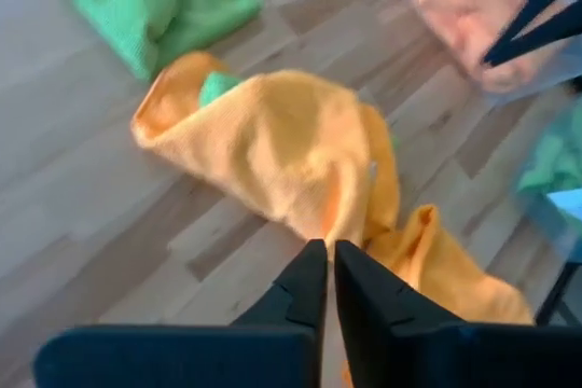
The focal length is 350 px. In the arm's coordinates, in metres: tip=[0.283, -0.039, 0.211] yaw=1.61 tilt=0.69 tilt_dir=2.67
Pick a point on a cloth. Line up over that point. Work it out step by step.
Cloth: pixel (153, 30)
Spot straight below the gripper: (221, 274)
Error right in the image ≈ -0.073 m
Error up in the image ≈ 0.199 m
Image right, in the arm's axes = (cos(yaw), sin(yaw)) = (cos(1.61), sin(1.61)) = (-0.039, 0.999)
Image up, in the arm's axes = (-sin(yaw), cos(yaw)) = (-0.999, -0.039)
Move = error right × image right + error up × image up = -0.073 × (-0.039, 0.999) + 0.199 × (-0.999, -0.039) = (-0.196, -0.081) m
Target = tip + move = (0.283, -0.039) + (-0.196, -0.081) = (0.087, -0.120) m
Length of the move = √((-0.196)² + (-0.081)²) = 0.212 m
Lined up to begin with (within 0.02 m)? 0.212 ≥ 0.02, so no
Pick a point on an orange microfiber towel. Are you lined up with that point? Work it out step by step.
Orange microfiber towel: pixel (285, 140)
Spot straight below the gripper: (221, 274)
Error right in the image ≈ 0.039 m
Error up in the image ≈ 0.110 m
Image right, in the arm's axes = (cos(yaw), sin(yaw)) = (cos(1.61), sin(1.61)) = (-0.039, 0.999)
Image up, in the arm's axes = (-sin(yaw), cos(yaw)) = (-0.999, -0.039)
Move = error right × image right + error up × image up = 0.039 × (-0.039, 0.999) + 0.110 × (-0.999, -0.039) = (-0.111, 0.035) m
Target = tip + move = (0.283, -0.039) + (-0.111, 0.035) = (0.172, -0.004) m
Length of the move = √((-0.111)² + 0.035²) = 0.116 m
Lined up (within 0.02 m)? 0.116 ≥ 0.02, so no
